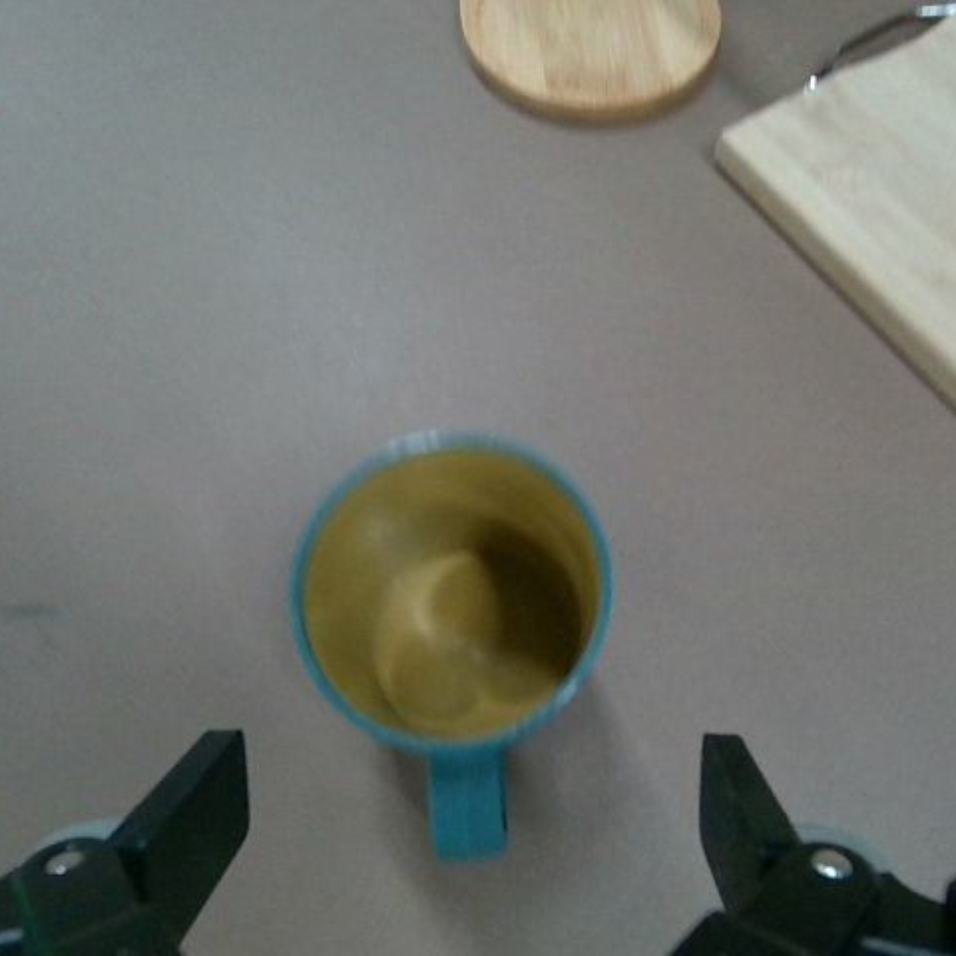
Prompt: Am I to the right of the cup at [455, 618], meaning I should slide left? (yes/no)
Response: yes

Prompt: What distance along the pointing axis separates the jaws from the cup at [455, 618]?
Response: Looks like 0.124 m.

